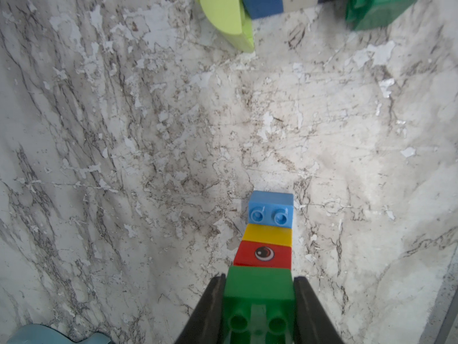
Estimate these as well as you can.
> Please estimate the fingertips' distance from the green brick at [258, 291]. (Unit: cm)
approx. 2.6cm
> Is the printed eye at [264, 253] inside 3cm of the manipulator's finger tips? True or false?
true
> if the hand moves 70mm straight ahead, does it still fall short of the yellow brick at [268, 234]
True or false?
false
